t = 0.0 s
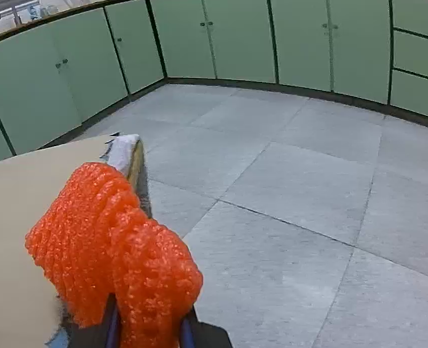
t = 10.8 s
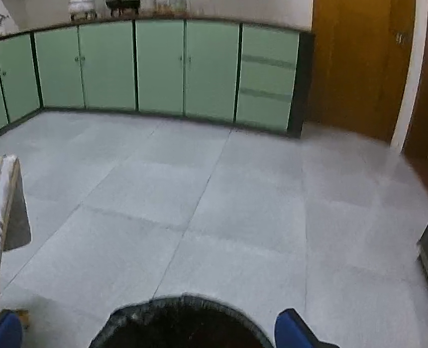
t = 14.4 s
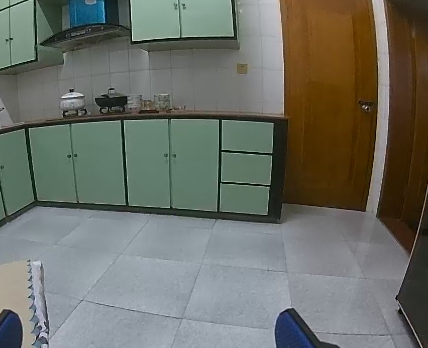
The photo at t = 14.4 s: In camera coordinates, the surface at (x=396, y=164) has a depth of 2.37 m.
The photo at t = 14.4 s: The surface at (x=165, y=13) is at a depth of 2.07 m.
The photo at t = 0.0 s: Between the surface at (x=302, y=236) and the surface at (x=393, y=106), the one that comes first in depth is the surface at (x=302, y=236).
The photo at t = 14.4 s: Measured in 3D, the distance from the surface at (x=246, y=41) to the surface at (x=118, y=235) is 1.89 m.
